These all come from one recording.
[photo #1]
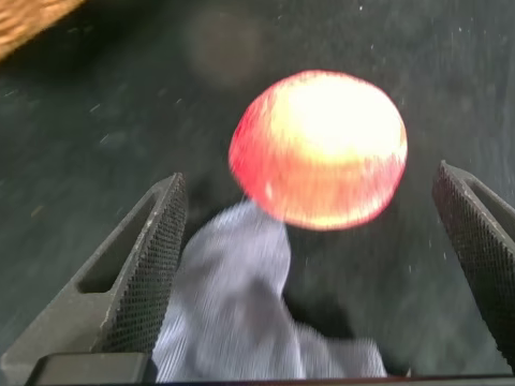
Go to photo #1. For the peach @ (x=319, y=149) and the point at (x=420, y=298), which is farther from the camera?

the point at (x=420, y=298)

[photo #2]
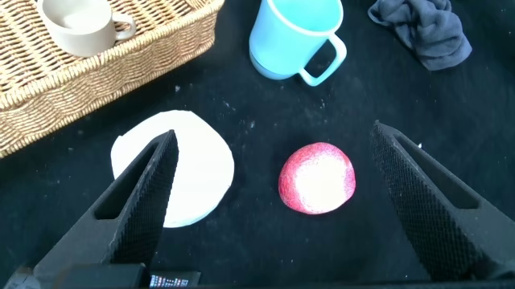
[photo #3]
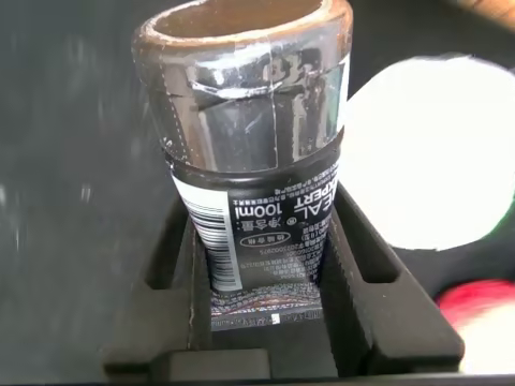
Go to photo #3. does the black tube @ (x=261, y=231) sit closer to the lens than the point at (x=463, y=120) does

yes

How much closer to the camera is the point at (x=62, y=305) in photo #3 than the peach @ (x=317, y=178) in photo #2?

4.1 centimeters

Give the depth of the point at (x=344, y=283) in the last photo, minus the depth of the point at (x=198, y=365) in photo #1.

-4.7 centimeters

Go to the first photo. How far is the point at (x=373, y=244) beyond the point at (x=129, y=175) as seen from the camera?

5.4 centimeters

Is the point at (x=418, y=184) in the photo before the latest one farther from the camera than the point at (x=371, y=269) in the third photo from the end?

no

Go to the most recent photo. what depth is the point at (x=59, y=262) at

18.0 centimeters

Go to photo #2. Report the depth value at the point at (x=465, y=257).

6.8 centimeters

